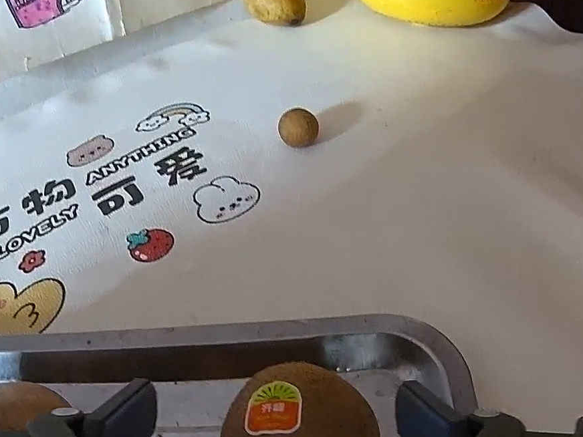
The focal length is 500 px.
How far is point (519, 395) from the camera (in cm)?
19.8
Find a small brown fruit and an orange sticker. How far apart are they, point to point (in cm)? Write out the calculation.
Small brown fruit: pixel (297, 127), depth ≈ 32.0 cm
Orange sticker: pixel (275, 407), depth ≈ 15.5 cm
Offset in the image plane ≈ 13.8 cm
Depth offset = 32.0 − 15.5 = 16.5 cm
Total distance = √(offset in the image plane² + depth offset²) = √(13.8² + 16.5²) = 21.5 cm
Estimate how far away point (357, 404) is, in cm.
16.3
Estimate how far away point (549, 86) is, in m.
0.36
